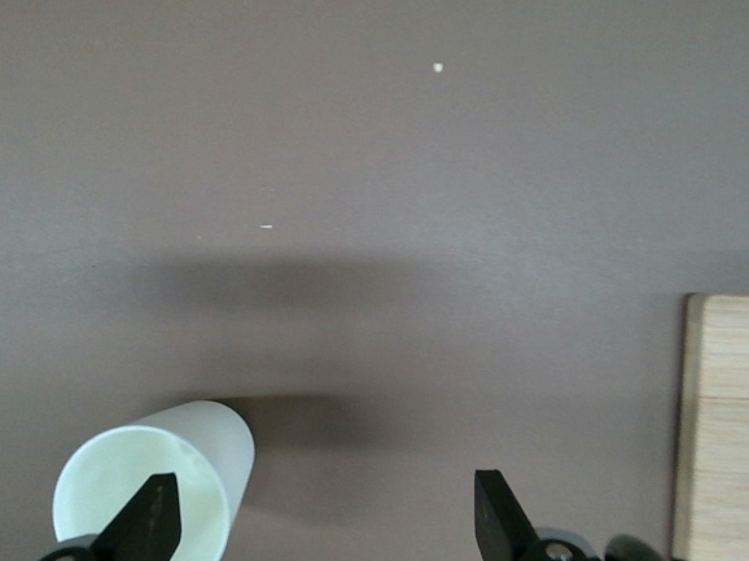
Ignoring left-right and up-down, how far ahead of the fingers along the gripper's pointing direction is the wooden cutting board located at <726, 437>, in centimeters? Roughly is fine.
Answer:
approximately 8 centimeters
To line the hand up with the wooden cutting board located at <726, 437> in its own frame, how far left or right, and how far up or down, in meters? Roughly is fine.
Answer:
0.20 meters right, then 0.02 meters down
